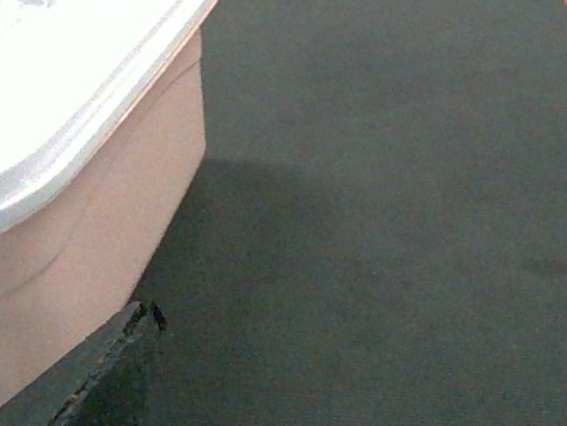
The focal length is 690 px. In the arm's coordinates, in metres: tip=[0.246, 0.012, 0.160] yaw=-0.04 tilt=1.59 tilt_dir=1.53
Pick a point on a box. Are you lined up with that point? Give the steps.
Box: at (0, 254)
Where the gripper would land, going straight down: below the image
Gap right in the image ~ -0.153 m
Gap up in the image ~ 0.134 m
Image right, in the arm's axes = (cos(yaw), sin(yaw)) = (cos(-0.04), sin(-0.04)) = (0.999, -0.040)
Image up, in the arm's axes = (-sin(yaw), cos(yaw)) = (0.040, 0.999)
Move = gap right * image right + gap up * image up = -0.153 * (0.999, -0.040) + 0.134 * (0.040, 0.999) = (-0.147, 0.140) m
Target = tip + move = (0.246, 0.012) + (-0.147, 0.140) = (0.099, 0.152) m
Length of the move = sqrt((-0.147)**2 + 0.140**2) = 0.203 m
Lined up (within 0.02 m)? 0.203 >= 0.02, so no
